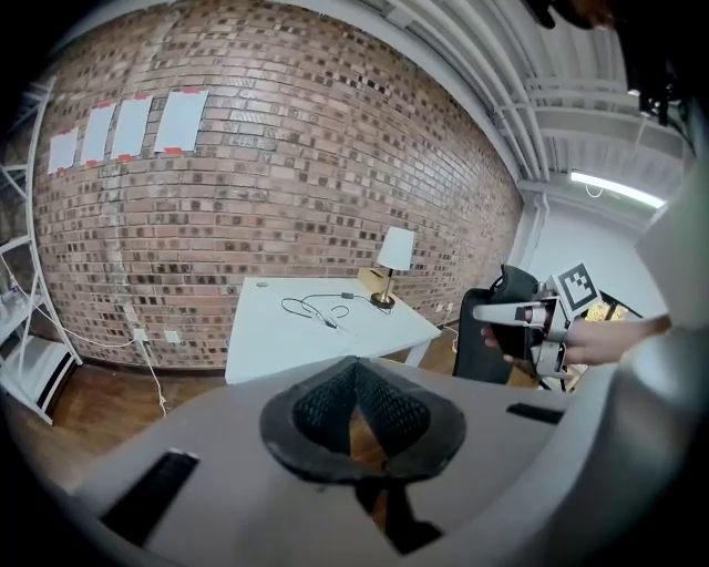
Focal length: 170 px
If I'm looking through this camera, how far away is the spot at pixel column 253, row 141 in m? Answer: About 0.553 m.
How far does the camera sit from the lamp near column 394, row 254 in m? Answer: About 0.716 m.
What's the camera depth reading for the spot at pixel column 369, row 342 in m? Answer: About 0.552 m.
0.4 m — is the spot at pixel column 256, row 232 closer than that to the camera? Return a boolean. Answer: False
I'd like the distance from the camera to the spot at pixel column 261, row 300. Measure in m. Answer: About 0.636 m.
